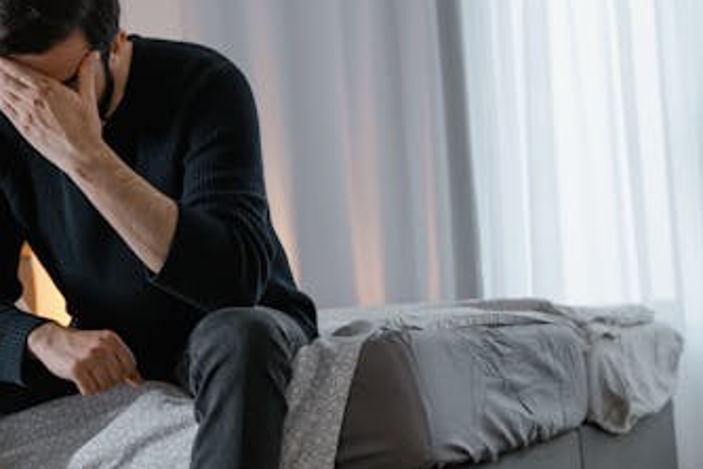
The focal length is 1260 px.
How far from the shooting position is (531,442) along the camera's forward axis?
208 centimetres

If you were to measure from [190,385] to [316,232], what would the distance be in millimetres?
2697

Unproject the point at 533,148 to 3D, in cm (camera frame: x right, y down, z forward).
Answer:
(55, -26, 397)

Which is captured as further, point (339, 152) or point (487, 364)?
point (339, 152)

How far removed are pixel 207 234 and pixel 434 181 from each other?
2.62 meters

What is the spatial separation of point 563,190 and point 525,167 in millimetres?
140

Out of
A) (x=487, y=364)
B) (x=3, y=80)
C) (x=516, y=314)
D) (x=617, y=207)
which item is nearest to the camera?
(x=3, y=80)

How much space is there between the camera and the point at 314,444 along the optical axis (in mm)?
1609

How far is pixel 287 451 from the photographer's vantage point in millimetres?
1609

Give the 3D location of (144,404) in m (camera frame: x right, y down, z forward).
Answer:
(-0.29, 0.24, 1.72)

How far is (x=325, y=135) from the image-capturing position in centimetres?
434

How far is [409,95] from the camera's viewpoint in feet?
13.8

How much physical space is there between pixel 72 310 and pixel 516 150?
2441 millimetres

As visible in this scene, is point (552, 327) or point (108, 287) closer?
point (108, 287)

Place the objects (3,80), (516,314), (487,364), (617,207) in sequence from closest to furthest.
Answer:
(3,80)
(487,364)
(516,314)
(617,207)

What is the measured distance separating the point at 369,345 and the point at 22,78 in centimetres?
57

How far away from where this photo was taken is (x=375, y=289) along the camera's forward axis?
4.24 meters

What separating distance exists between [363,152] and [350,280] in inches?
17.1

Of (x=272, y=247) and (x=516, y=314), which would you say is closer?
(x=272, y=247)

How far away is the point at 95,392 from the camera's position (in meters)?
1.62

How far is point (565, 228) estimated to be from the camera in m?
3.96

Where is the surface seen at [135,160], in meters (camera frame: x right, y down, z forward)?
(-0.30, -0.10, 1.75)

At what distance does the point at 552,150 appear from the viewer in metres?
3.95
